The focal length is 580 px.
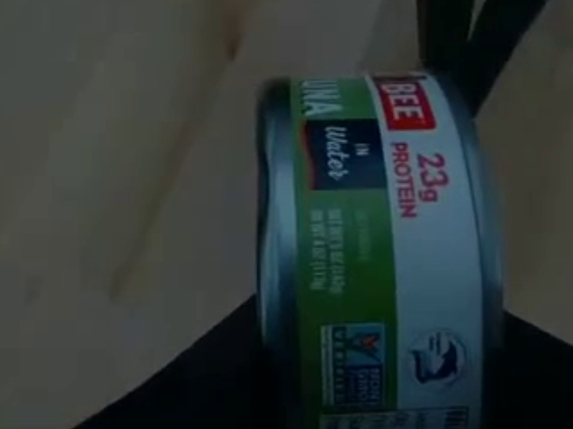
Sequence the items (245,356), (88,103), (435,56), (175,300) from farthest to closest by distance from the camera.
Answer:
1. (88,103)
2. (175,300)
3. (435,56)
4. (245,356)

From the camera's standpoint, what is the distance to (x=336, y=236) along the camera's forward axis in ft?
0.27

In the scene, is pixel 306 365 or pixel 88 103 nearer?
pixel 306 365

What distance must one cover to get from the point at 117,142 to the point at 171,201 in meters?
0.03

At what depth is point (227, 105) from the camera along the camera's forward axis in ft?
0.69

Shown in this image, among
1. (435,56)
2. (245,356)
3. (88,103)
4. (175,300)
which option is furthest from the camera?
(88,103)

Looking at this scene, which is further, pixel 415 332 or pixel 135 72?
pixel 135 72

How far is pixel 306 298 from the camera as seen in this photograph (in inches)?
3.22

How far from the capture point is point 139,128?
20.6 cm

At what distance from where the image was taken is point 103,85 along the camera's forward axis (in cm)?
21.5

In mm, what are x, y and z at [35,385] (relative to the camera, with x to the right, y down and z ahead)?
(-71, 49, 167)

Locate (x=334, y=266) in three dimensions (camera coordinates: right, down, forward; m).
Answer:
(0.007, 0.007, 0.082)

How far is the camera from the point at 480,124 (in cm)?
20.7

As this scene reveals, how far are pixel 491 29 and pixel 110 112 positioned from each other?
0.452 ft

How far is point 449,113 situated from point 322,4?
0.16 metres

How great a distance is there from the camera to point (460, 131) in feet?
0.29

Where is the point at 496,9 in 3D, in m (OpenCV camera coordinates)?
(0.044, -0.043, 0.120)

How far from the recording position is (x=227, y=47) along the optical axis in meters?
0.22

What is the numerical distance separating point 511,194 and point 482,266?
122 mm

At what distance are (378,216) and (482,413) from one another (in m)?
0.03

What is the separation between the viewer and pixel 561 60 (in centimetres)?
22.0

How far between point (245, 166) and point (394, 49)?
0.250 feet

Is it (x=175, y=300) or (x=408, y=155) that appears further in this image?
(x=175, y=300)
